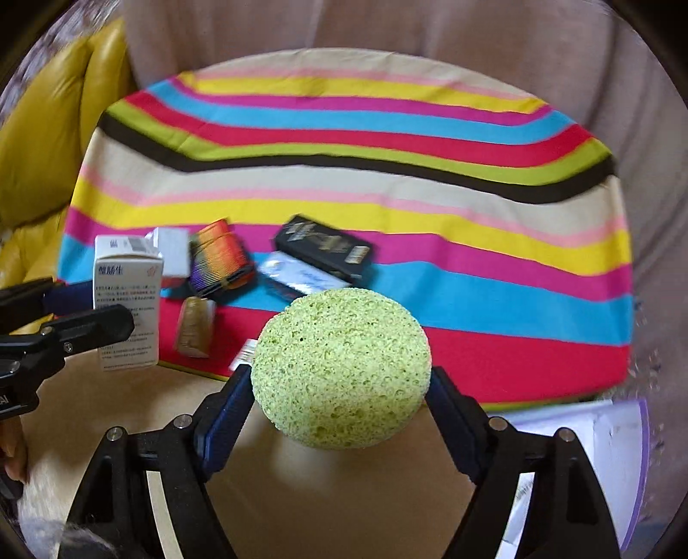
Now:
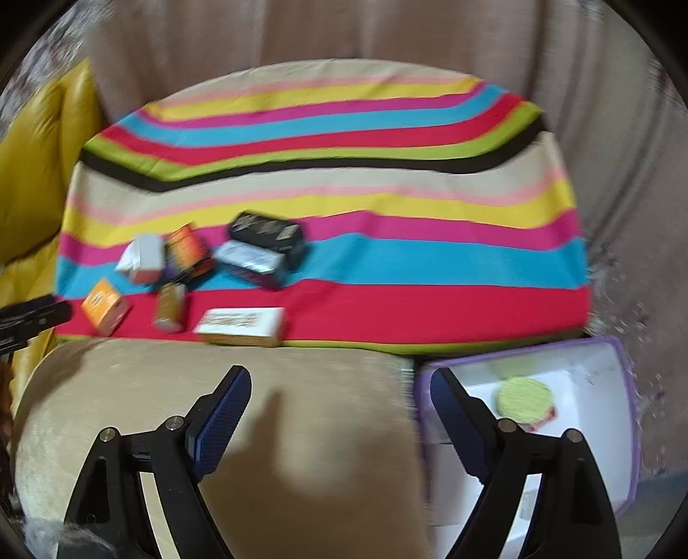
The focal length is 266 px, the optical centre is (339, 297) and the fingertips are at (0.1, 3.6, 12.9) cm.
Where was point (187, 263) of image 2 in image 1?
[220, 274]
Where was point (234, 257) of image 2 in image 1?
[283, 277]
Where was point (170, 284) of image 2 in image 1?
[197, 298]
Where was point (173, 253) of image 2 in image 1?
[202, 257]
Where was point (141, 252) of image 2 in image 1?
[163, 251]
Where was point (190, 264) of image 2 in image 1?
[223, 275]
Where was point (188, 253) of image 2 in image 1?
[222, 260]
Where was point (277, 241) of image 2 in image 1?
[344, 264]
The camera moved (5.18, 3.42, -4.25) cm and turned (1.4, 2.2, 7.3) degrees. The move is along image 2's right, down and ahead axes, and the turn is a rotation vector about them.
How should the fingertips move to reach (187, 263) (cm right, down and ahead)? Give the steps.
In image 1: (220, 274)
Lens distortion: too large to triangulate
Depth ≈ 24.9 cm
Right of the camera ≈ -16.2 cm
Down from the camera ≈ -3.6 cm
From the fingertips = (right, down, depth) − fingertips = (-16.2, -3.6, 24.9) − (0.1, 3.6, 12.9) = (-16.3, -7.2, 12.0) cm
If I closed now, would that point be between the fingertips? no
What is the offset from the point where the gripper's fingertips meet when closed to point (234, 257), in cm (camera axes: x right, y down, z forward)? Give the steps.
In image 1: (283, 277)
Lens distortion: too large to triangulate
Depth ≈ 24.5 cm
Right of the camera ≈ -10.2 cm
Down from the camera ≈ -3.9 cm
From the fingertips = (right, down, depth) − fingertips = (-10.2, -3.9, 24.5) − (0.1, 3.6, 12.9) = (-10.3, -7.5, 11.6) cm
If I closed now, would that point be between the fingertips? no
